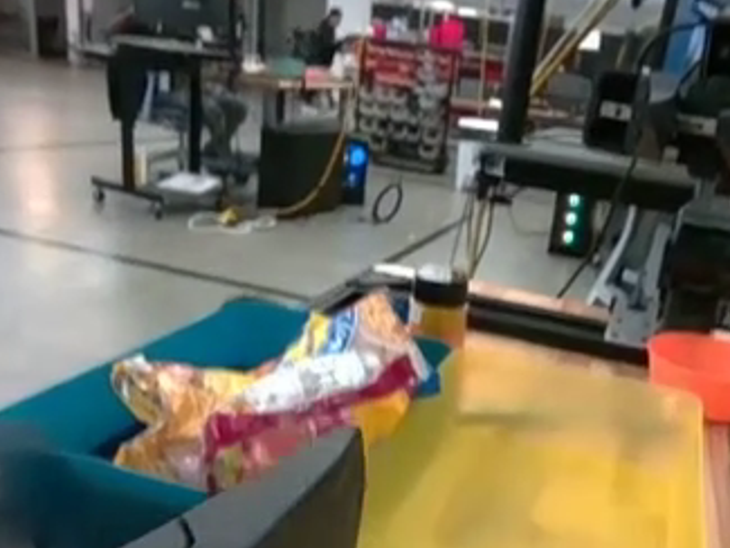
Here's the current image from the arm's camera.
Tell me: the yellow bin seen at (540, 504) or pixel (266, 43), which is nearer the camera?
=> yellow bin seen at (540, 504)
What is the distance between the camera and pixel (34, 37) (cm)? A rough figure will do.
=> 643
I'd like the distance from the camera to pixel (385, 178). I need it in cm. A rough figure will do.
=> 573
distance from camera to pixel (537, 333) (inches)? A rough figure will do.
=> 30
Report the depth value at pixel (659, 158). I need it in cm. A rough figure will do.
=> 49
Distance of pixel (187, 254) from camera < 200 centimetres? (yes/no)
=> no
